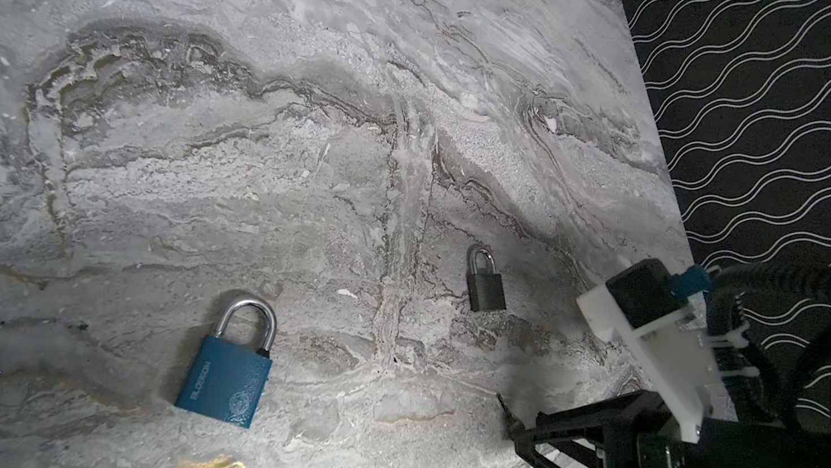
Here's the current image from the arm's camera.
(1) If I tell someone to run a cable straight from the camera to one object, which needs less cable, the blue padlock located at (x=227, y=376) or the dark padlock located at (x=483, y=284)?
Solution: the blue padlock
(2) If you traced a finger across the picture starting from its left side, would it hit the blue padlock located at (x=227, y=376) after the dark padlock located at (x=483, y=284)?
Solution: no
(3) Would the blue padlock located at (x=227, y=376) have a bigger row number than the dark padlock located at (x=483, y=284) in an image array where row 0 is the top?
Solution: yes
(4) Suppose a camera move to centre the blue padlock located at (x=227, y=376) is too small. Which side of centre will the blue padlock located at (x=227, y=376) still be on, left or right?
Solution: left
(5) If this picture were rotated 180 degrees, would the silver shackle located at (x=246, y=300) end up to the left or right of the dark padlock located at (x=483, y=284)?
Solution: right
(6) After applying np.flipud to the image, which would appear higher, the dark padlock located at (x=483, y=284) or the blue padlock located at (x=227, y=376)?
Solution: the blue padlock
